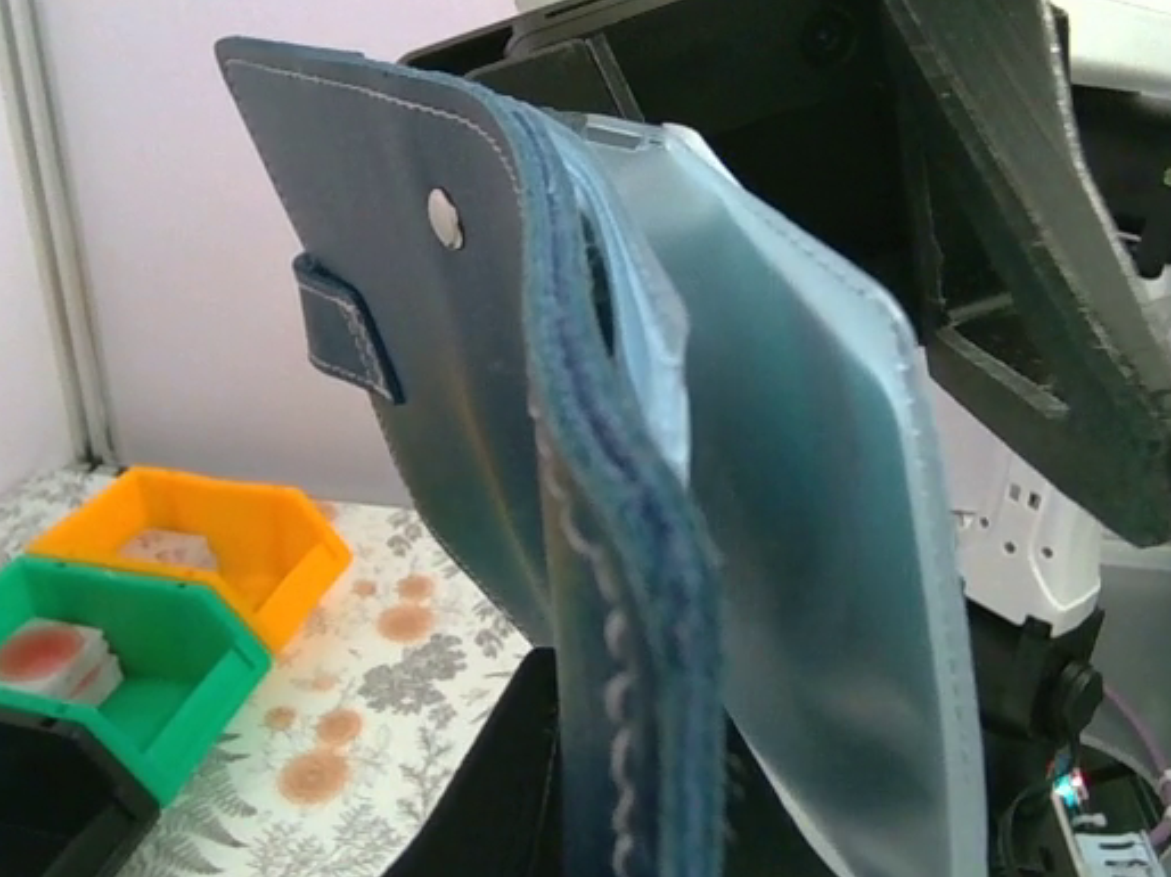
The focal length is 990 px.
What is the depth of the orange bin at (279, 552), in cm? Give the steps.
Physical size ≈ 18.4 cm
Edge pixels: (98, 495), (326, 588)
Size in the image = sqrt((326 - 98)^2 + (588 - 495)^2) = 246 px
Depth = focal length * physical size / size in the image = 990 * 18.4 / 246 = 74.0 cm
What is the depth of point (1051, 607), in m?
0.48
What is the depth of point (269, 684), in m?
0.65
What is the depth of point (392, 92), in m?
0.10
